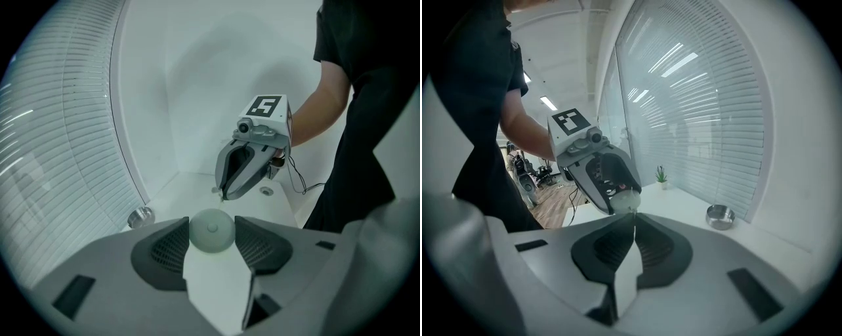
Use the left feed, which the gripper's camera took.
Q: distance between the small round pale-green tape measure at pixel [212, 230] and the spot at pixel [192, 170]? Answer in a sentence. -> They're about 20.7 inches apart.
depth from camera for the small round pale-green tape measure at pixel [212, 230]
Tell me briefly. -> Approximately 3.7 inches.
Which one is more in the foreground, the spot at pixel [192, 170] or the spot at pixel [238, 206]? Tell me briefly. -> The spot at pixel [238, 206].
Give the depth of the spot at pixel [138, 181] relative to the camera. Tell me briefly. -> 14.1 inches, roughly.
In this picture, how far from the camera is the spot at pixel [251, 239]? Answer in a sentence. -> The camera is 2.5 inches from the spot at pixel [251, 239].
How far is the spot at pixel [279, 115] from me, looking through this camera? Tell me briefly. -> Approximately 4.8 inches.
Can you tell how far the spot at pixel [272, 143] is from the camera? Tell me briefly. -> About 5.5 inches.
